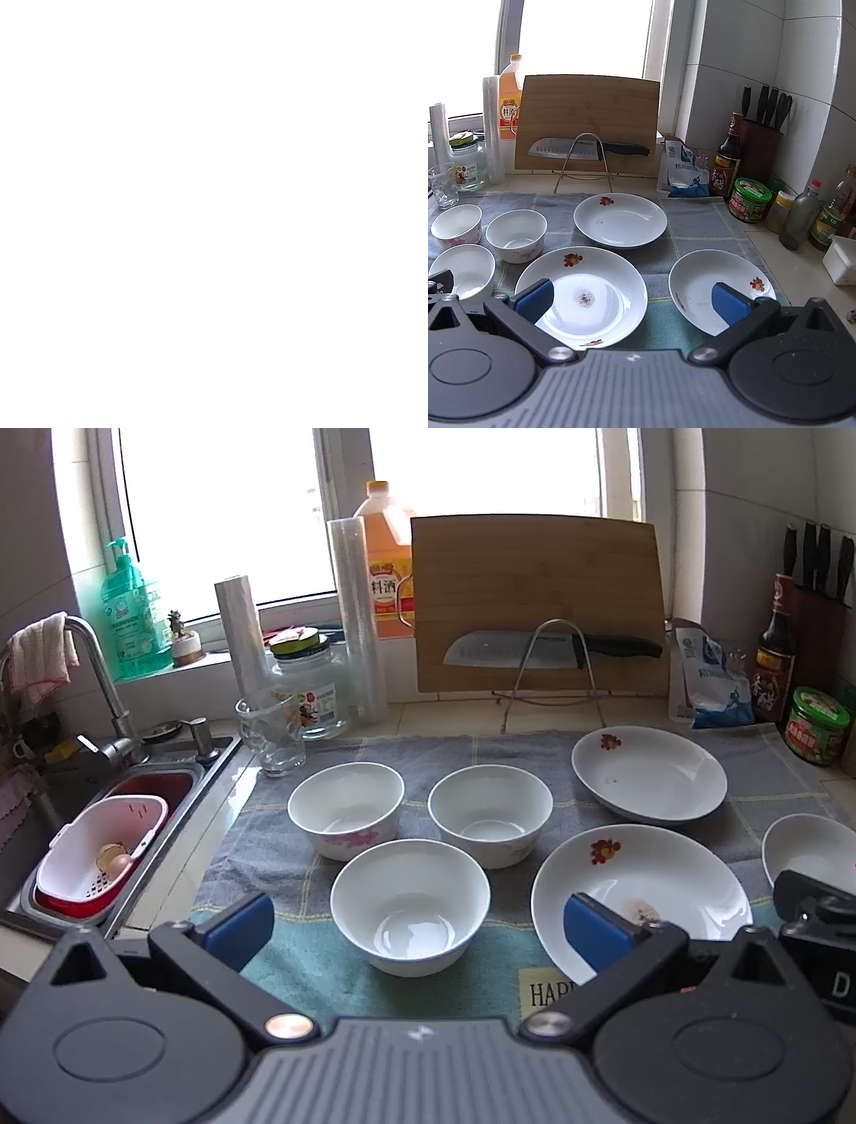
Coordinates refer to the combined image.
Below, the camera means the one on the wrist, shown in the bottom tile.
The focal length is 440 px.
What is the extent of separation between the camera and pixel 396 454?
2.052 feet

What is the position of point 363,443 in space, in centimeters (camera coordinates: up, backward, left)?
(55.6, -57.6, 10.6)

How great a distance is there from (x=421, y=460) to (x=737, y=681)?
646 mm

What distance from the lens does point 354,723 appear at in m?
0.66

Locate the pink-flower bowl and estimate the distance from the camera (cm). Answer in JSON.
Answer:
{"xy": [346, 809], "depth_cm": 45.4}

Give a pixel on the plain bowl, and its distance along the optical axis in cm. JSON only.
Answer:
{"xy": [491, 815], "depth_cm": 44.0}

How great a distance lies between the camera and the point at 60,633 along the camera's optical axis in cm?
47.0

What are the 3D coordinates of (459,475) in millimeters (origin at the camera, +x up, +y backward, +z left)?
(535, -649, -56)

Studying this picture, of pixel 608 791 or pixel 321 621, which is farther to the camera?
pixel 321 621

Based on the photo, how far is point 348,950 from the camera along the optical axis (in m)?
0.32

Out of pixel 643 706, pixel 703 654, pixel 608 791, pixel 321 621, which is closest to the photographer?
pixel 608 791

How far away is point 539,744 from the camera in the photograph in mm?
563

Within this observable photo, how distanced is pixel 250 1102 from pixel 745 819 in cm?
52.4

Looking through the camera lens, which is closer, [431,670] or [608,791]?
[608,791]

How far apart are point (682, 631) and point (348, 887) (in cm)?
60.1

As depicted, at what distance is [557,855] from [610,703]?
0.39 m

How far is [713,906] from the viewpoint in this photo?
309mm

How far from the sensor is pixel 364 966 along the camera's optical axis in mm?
312

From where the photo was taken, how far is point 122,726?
0.61 m

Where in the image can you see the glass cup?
(270, 733)
